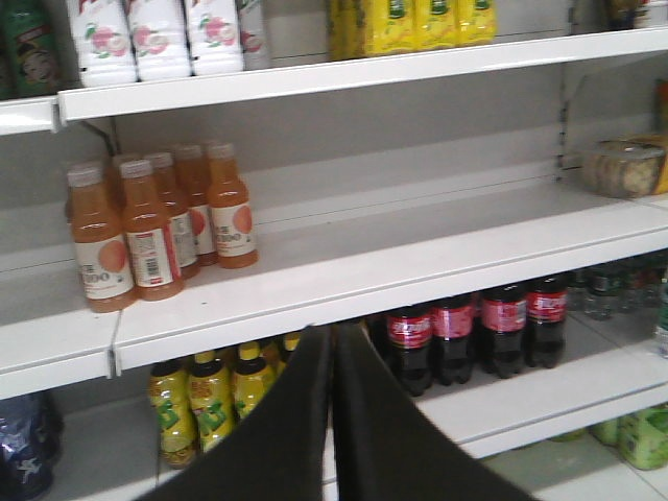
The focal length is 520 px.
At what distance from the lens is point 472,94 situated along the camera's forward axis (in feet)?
3.373

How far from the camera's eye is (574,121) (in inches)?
43.48

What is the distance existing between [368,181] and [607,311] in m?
0.612

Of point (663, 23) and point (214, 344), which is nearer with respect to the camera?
point (214, 344)

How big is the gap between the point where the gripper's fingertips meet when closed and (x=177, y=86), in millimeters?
499

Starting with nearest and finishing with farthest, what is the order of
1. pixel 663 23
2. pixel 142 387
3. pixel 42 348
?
1. pixel 42 348
2. pixel 663 23
3. pixel 142 387

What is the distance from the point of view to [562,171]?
113.0 centimetres

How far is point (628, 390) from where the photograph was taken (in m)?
0.914

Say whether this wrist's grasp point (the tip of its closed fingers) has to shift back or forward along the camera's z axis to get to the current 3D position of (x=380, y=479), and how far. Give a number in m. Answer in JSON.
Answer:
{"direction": "back", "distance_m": 0.059}

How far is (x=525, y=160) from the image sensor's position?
110.1cm

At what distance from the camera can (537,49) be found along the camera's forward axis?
659 mm

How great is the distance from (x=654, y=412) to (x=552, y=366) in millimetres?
230

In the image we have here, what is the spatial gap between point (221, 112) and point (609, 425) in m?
1.004

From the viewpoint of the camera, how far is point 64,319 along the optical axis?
71.2 cm

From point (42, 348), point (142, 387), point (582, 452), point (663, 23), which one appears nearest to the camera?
point (42, 348)

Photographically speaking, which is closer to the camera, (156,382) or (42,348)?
(42,348)

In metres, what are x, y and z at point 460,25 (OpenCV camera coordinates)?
(0.181, -0.294, 0.729)

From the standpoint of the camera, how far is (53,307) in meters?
0.756

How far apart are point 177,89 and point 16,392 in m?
0.396

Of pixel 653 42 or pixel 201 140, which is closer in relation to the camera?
pixel 653 42

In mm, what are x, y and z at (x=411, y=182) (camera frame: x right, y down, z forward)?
(162, -107, 1050)

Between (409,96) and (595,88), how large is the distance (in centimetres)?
41.8

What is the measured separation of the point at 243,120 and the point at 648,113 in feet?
2.918

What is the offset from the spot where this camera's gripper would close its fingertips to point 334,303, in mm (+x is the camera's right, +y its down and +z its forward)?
(4, 62, 569)

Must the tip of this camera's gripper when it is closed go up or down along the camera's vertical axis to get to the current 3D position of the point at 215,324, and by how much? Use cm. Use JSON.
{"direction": "down", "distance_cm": 8.4}

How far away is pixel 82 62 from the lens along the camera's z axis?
0.607 m

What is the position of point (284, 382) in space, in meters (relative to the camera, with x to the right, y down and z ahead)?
(-0.008, 0.026, 0.090)
